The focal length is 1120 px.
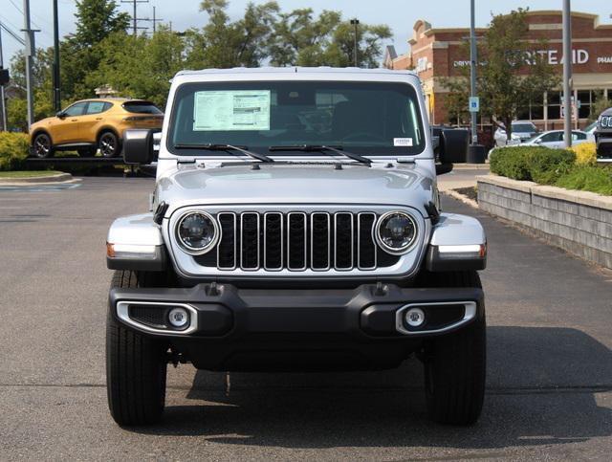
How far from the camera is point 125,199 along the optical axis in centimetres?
2352

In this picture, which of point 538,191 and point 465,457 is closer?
point 465,457

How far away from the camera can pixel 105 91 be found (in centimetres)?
5278

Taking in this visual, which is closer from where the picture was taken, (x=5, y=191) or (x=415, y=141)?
(x=415, y=141)

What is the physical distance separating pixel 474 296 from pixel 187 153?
236 centimetres

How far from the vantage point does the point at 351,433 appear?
5.90 m

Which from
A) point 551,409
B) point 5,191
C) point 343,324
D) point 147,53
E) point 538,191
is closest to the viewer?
point 343,324

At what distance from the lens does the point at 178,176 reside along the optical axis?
638cm

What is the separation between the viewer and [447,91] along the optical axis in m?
66.6

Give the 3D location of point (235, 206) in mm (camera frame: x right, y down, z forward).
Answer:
(-347, -123, 5551)

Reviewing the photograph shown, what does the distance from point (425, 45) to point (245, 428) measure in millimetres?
66455

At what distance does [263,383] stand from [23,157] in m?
26.8

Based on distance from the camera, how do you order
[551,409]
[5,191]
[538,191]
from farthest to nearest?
1. [5,191]
2. [538,191]
3. [551,409]

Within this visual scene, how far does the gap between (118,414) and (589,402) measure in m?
2.72

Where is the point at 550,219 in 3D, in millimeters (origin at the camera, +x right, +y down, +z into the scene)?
(3280, -154, 15102)

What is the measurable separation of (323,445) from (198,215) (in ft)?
4.32

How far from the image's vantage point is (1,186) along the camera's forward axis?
2770 centimetres

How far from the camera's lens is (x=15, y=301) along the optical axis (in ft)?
33.7

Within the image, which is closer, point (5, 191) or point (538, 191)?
point (538, 191)

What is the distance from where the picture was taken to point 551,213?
1502 cm

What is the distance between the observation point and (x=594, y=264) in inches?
502

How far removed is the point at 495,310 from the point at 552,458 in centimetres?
453

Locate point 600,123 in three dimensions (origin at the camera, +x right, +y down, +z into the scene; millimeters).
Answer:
(4799, -1748, 18359)
